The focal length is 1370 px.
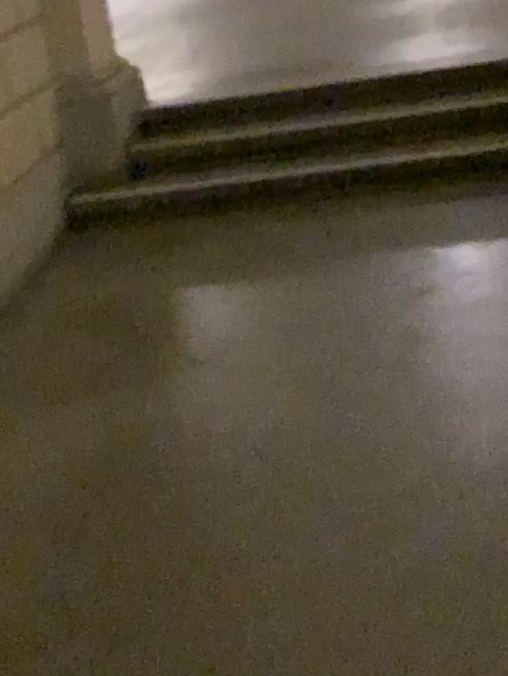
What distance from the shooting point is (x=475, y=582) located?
9.00ft

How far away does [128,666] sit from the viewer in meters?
2.64

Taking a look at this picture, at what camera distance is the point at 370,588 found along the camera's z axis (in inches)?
109

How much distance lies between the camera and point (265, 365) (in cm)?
405

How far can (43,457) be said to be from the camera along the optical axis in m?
3.64

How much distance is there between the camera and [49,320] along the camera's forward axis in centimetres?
476
